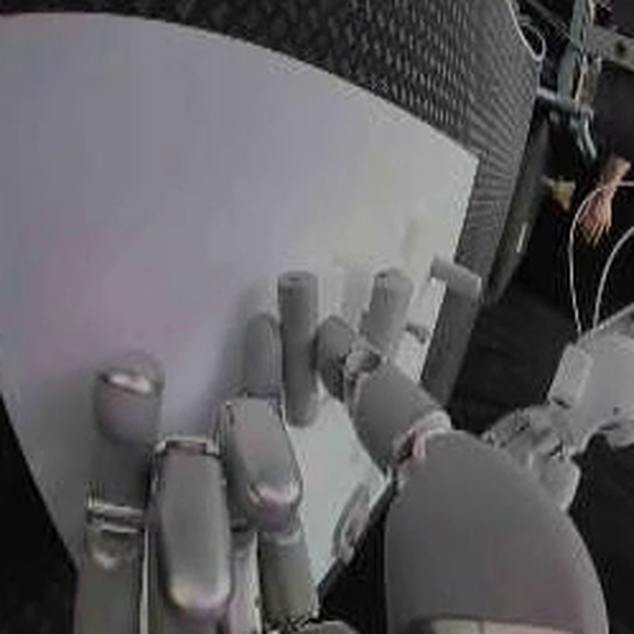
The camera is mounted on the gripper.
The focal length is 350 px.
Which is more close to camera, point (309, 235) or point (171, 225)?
point (171, 225)
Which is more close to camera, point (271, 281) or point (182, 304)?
point (182, 304)
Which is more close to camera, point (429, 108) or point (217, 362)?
point (217, 362)
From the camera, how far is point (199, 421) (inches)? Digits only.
5.0
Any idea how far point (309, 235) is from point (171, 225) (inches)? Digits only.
2.7
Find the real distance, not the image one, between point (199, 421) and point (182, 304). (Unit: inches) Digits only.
1.6
